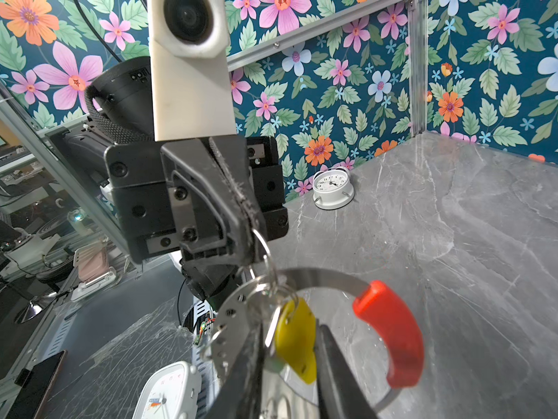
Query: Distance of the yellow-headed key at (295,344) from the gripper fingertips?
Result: I'd put it at 0.008 metres.
